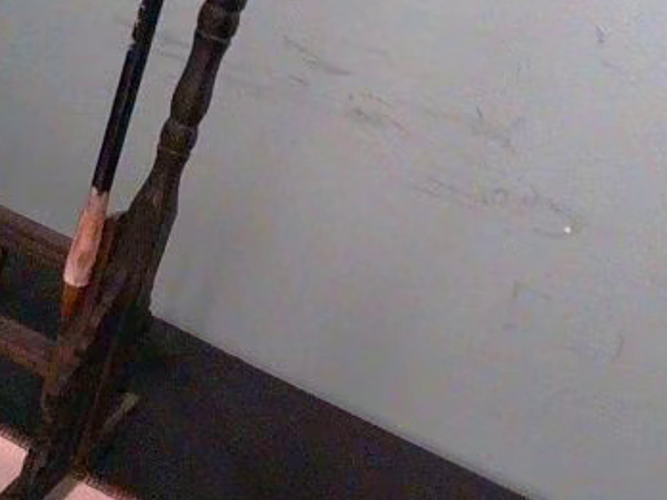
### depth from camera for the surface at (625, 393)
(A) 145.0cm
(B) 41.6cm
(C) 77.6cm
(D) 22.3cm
(B)

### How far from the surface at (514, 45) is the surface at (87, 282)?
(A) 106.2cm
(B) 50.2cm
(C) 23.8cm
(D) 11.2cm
(C)

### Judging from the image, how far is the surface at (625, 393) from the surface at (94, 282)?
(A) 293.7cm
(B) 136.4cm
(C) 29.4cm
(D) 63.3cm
(C)

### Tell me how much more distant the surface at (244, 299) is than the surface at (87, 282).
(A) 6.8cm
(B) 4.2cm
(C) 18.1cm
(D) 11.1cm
(C)

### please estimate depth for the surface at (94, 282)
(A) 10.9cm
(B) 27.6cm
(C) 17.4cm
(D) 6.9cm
(B)

